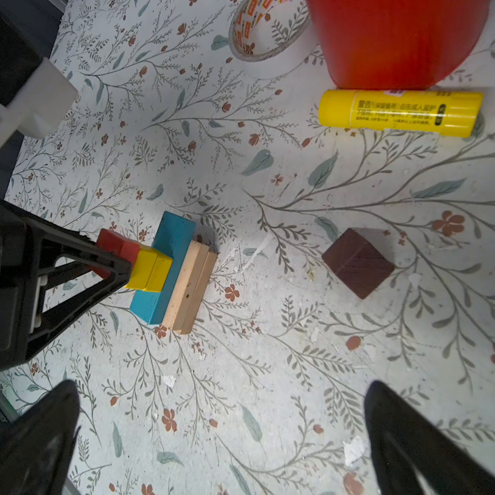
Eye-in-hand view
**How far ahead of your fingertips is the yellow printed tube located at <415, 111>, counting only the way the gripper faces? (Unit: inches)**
roughly 5.3 inches

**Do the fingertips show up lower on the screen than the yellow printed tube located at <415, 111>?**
yes

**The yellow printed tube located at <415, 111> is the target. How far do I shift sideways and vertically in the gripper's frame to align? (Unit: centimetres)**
12.7 centimetres to the right, then 7.0 centimetres up

